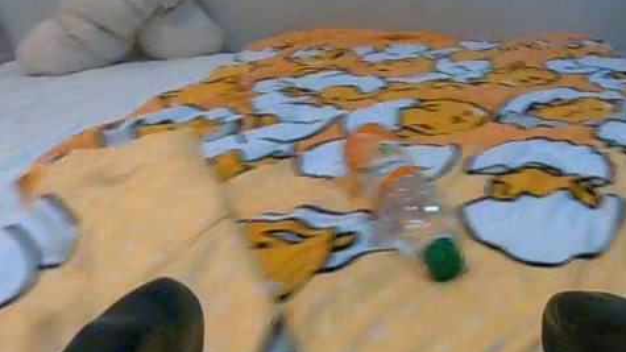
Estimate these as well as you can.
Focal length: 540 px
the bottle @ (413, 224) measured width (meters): 0.050
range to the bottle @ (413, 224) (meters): 0.425
